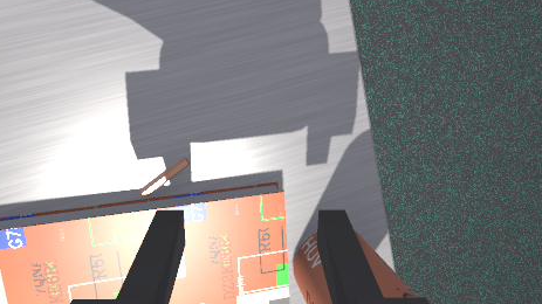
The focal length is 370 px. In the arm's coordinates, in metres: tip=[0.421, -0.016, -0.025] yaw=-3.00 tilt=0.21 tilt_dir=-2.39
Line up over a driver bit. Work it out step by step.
Driver bit: at (164, 177)
Where the gripper would land: (242, 202)
Error right in the picture ≈ -0.043 m
Error up in the picture ≈ 0.014 m
Picture right, in the arm's axes = (cos(yaw), sin(yaw)) = (cos(-3.00), sin(-3.00)) = (-0.990, -0.141)
Picture up, in the arm's axes = (-sin(yaw), cos(yaw)) = (0.141, -0.990)
Move = error right · picture right + error up · picture up = -0.043 · (-0.990, -0.141) + 0.014 · (0.141, -0.990) = (0.045, -0.008) m
New position = tip + move = (0.421, -0.016) + (0.045, -0.008) = (0.466, -0.024) m
Distance to move = √(0.045² + (-0.008)²) = 0.046 m
Lined up before moving (within 0.02 m)? 0.046 ≥ 0.02, so no
